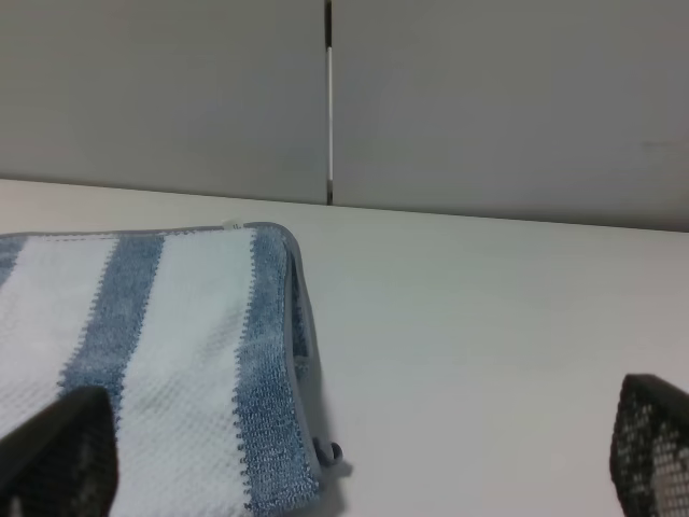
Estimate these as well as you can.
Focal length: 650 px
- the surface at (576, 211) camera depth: 68.0 cm.
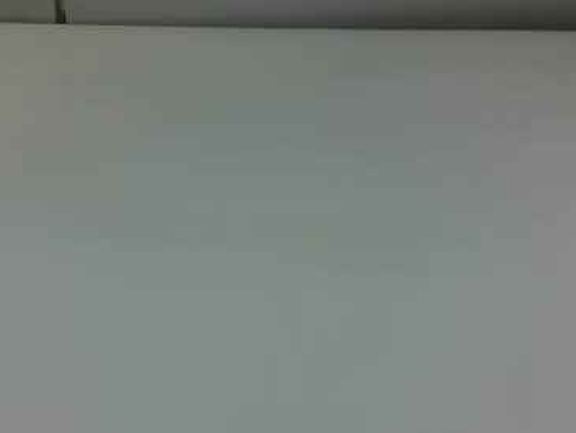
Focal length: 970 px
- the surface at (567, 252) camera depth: 53.1 cm.
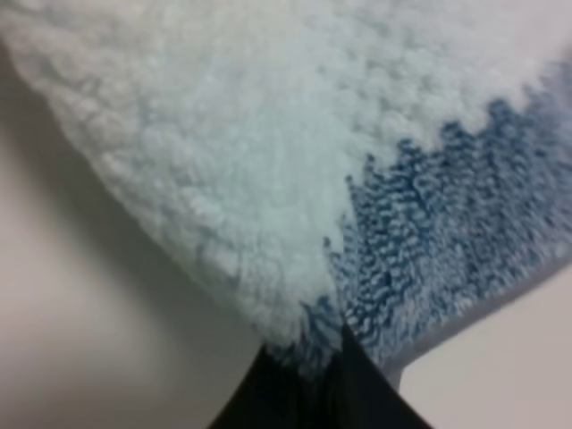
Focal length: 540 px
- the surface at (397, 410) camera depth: 8.1 cm.
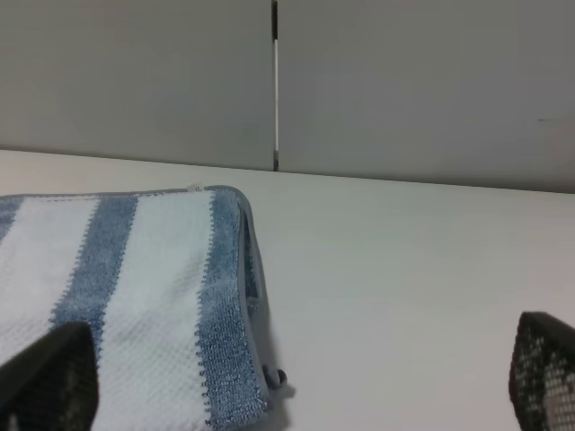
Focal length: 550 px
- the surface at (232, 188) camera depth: 64.5 cm.
